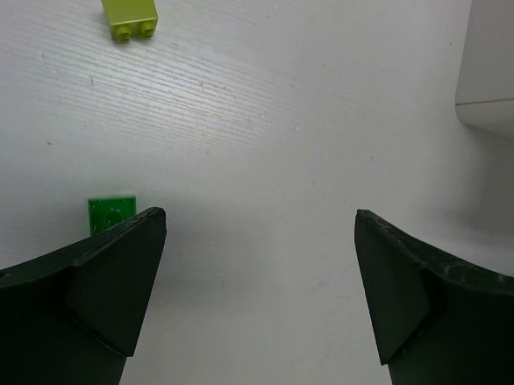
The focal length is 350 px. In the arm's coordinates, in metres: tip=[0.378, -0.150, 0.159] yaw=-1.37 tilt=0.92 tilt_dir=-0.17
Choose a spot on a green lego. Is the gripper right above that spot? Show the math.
Green lego: at (132, 14)
Where the gripper would land: (189, 189)
Error right in the image ≈ -0.044 m
Error up in the image ≈ 0.119 m
Image right, in the arm's axes = (cos(yaw), sin(yaw)) = (cos(-1.37), sin(-1.37)) = (0.199, -0.980)
Image up, in the arm's axes = (-sin(yaw), cos(yaw)) = (0.980, 0.199)
Move = error right × image right + error up × image up = -0.044 × (0.199, -0.980) + 0.119 × (0.980, 0.199) = (0.108, 0.067) m
Goal = tip + move = (0.378, -0.150) + (0.108, 0.067) = (0.486, -0.083) m
Length of the move = √(0.108² + 0.067²) = 0.127 m
Lined up (within 0.02 m)? 0.127 ≥ 0.02, so no
